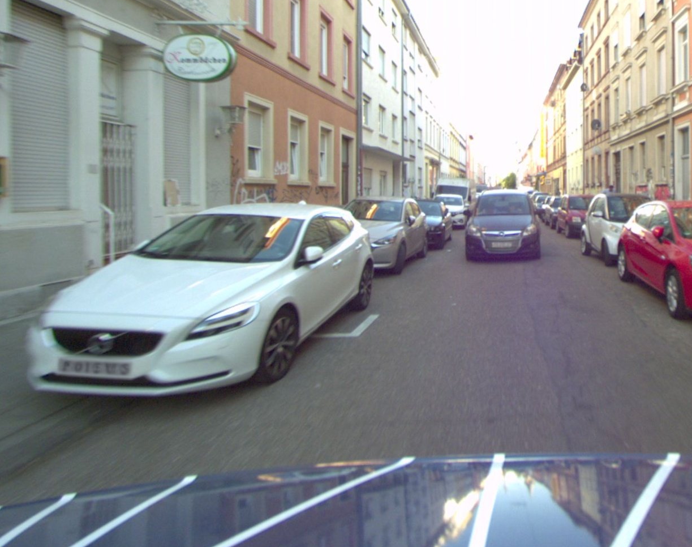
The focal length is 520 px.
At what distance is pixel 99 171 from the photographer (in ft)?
28.9

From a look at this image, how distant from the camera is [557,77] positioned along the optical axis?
49.8 metres

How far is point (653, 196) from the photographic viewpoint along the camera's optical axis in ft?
61.3

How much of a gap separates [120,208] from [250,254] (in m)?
3.80

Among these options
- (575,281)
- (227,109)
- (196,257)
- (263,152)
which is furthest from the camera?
(263,152)

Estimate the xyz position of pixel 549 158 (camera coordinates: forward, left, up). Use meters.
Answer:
(66.72, -28.19, 15.78)

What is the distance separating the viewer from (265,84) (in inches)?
496

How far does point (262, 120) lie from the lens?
42.6ft

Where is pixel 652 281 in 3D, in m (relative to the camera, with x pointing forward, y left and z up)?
(6.27, -4.11, -0.19)

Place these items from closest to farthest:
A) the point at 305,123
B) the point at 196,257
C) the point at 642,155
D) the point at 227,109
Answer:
the point at 196,257 → the point at 227,109 → the point at 305,123 → the point at 642,155

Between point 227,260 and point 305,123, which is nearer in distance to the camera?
point 227,260

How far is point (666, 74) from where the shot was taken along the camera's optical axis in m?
16.3

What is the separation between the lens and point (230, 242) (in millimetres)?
6575

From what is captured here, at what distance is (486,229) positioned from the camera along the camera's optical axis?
1095 centimetres

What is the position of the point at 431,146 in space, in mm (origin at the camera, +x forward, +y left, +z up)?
(38026, -6380, 9432)

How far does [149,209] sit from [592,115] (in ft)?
104

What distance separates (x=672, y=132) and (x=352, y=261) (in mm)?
15161

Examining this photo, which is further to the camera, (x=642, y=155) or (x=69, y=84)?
(x=642, y=155)

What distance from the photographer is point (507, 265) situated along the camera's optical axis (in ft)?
36.5

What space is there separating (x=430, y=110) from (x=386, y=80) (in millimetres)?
14290

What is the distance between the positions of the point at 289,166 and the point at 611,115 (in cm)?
2090

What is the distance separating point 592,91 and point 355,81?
21.1m

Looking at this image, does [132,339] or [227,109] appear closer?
[132,339]
